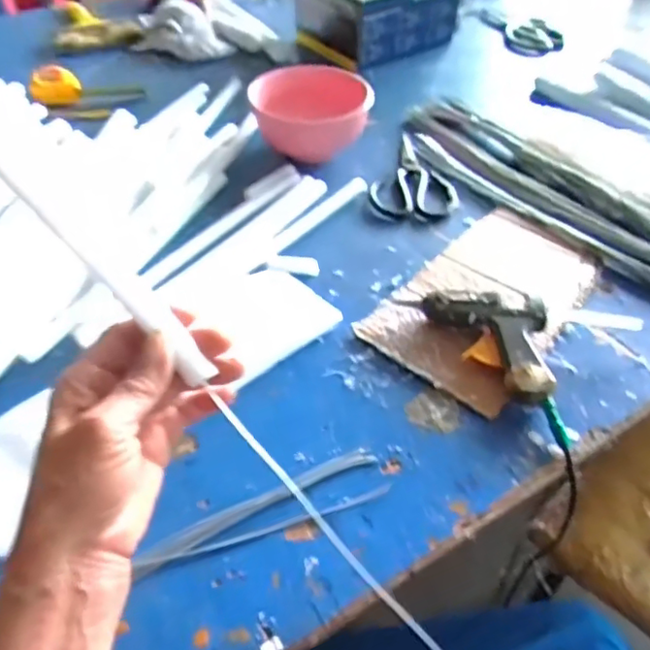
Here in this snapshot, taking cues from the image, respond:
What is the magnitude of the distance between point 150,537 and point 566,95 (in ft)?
2.610

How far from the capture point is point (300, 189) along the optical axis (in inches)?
27.54

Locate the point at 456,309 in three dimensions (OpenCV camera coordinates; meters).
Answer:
(0.117, -0.013, 0.536)

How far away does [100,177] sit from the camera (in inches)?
26.25

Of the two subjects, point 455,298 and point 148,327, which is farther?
point 455,298

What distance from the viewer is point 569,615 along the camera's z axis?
57.5cm

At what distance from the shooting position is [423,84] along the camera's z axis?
2.960 feet

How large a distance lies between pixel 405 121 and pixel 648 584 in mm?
621

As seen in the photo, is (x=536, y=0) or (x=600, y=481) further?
(x=536, y=0)

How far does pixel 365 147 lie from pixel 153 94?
1.090 feet

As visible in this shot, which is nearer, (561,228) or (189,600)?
(189,600)

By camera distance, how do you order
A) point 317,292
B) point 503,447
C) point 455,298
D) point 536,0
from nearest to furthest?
point 503,447, point 455,298, point 317,292, point 536,0

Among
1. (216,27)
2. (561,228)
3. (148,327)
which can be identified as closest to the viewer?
(148,327)

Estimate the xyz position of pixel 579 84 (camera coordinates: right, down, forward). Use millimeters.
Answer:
(361, -340, 852)

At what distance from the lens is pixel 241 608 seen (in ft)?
1.281

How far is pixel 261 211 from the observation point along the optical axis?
26.25 inches

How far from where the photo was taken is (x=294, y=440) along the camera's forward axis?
1.571ft

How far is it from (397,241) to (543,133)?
0.358 meters

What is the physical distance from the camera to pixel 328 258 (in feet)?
2.058

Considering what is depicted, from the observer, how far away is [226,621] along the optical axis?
0.385 meters

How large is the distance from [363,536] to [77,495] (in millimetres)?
225

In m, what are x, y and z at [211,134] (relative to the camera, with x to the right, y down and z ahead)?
(-0.147, -0.246, 0.774)

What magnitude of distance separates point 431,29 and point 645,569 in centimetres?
82.5
